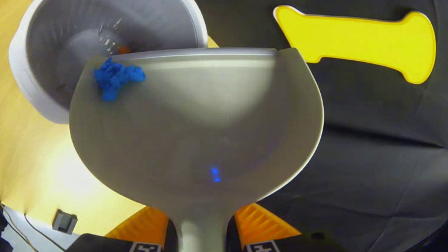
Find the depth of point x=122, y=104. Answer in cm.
roughly 16.3 centimetres
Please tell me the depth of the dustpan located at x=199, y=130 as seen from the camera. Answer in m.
roughly 0.172 metres
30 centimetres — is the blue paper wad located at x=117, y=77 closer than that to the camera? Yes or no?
yes
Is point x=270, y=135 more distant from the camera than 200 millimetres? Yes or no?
no
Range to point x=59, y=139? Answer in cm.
roughly 30.7 centimetres
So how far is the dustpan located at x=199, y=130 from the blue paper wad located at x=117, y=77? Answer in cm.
roughly 9.5 centimetres
